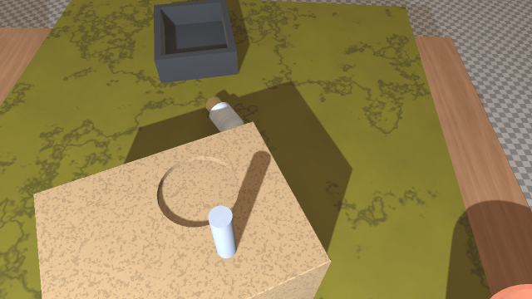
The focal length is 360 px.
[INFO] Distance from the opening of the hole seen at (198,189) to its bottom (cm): 0.4 centimetres
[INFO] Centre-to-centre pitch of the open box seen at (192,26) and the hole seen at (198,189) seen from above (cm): 20.9 centimetres
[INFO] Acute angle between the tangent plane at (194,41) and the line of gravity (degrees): 90 deg
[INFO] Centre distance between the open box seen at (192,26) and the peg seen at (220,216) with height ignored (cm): 24.4 centimetres
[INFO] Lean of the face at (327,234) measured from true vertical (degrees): 90 deg
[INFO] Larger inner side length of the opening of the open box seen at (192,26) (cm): 7.5 centimetres
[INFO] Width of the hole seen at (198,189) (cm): 4.3 centimetres
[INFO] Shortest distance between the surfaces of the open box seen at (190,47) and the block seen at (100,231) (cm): 12.4 centimetres
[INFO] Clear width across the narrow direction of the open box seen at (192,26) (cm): 6.2 centimetres
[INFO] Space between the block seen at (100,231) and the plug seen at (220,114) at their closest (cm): 4.1 centimetres
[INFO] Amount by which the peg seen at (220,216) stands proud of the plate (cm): 3.5 centimetres
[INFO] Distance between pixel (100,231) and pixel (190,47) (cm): 23.6 centimetres
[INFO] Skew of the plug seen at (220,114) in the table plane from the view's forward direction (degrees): 36 deg
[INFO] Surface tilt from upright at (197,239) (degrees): 90 deg
